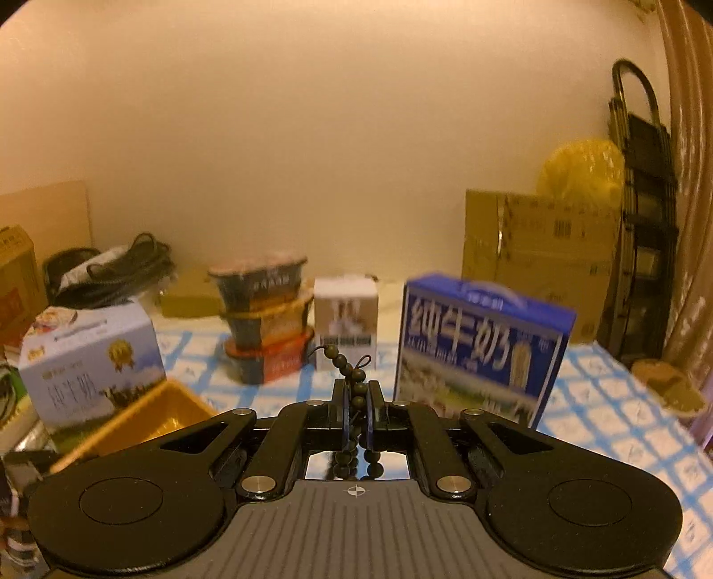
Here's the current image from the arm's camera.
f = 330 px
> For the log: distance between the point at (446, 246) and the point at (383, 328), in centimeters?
52.2 cm.
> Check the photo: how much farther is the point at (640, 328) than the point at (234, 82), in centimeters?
18.7 cm.
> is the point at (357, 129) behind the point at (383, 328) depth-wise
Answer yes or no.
Yes.
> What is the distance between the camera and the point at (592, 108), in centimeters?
102.0 cm.
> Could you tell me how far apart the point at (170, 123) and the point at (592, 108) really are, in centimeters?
184.0 cm.
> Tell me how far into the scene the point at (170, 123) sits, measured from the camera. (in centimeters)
106.3 cm.
